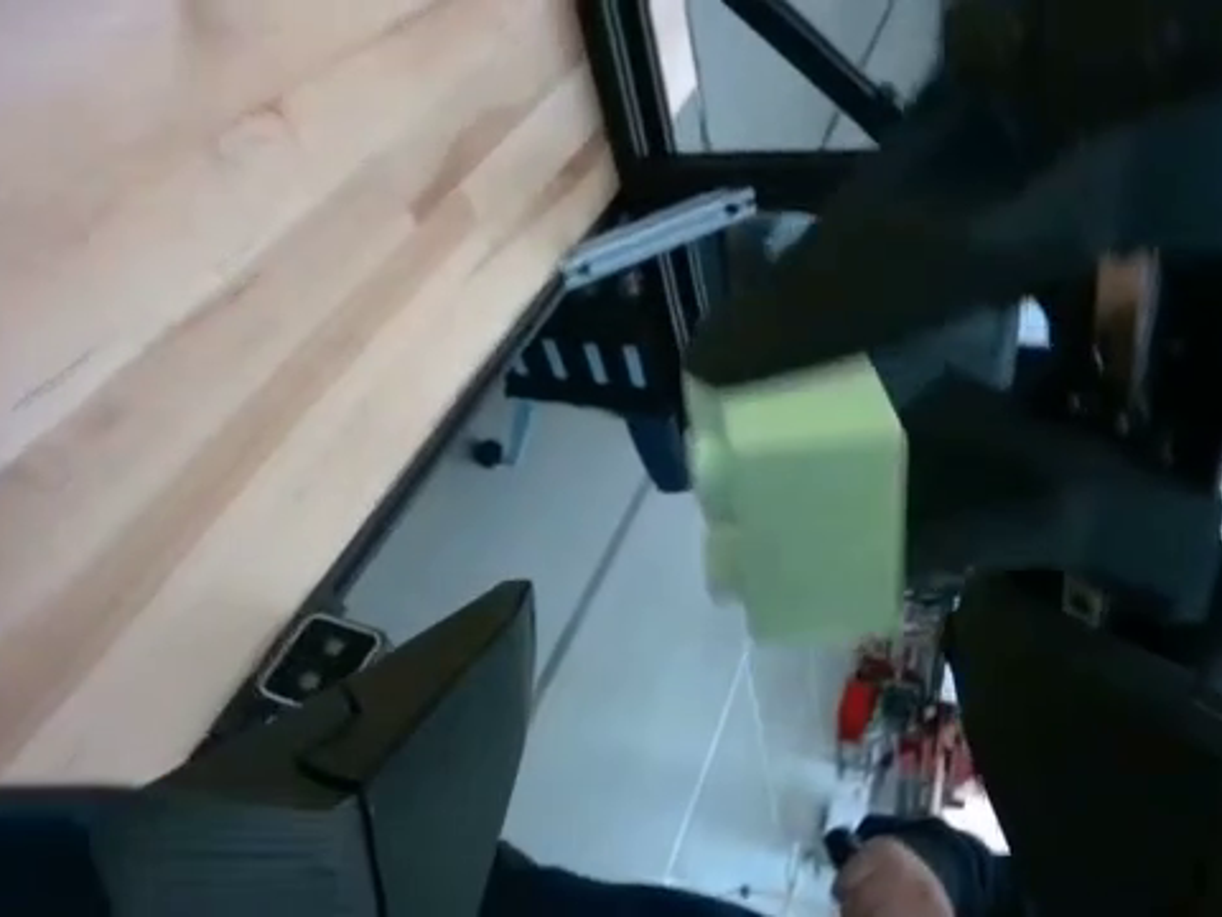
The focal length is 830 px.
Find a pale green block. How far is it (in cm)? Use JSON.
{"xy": [798, 444], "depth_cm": 9.3}
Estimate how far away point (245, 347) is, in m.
0.346
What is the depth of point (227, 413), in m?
0.342
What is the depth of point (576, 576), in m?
2.423
